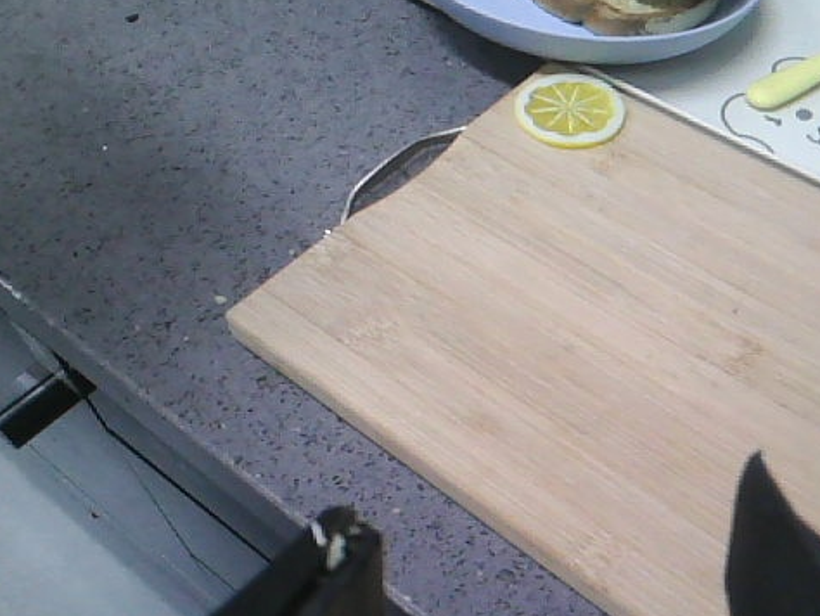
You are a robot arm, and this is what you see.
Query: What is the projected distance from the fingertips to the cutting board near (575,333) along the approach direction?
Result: 9.7 inches
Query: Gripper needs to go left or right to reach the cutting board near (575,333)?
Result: Right
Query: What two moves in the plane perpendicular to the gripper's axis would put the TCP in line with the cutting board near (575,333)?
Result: Right by 0.5 inches and down by 2.3 inches
